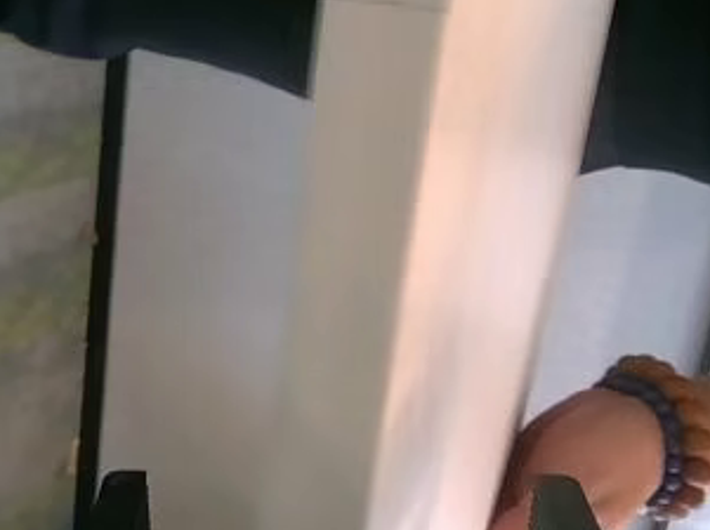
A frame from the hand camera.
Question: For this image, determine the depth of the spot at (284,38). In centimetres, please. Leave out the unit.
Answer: 65

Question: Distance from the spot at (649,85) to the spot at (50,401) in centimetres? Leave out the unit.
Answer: 124

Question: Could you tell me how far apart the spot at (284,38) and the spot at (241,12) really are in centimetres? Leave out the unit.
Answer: 4

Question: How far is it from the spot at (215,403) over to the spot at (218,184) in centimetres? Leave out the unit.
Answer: 38

